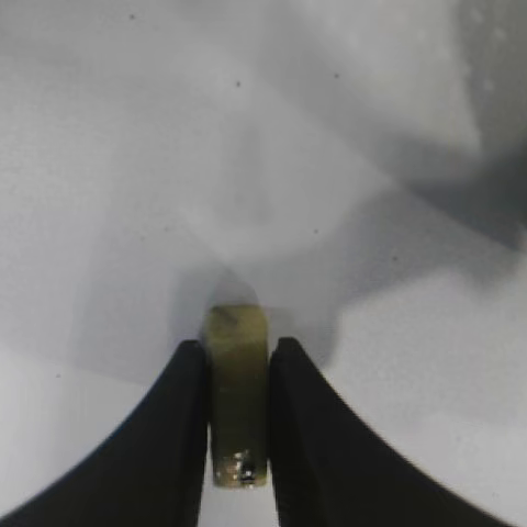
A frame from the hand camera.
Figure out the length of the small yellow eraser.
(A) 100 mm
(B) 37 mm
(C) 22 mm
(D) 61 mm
B

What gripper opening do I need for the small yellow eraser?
11 mm

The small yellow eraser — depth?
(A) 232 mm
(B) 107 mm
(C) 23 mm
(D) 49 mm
B

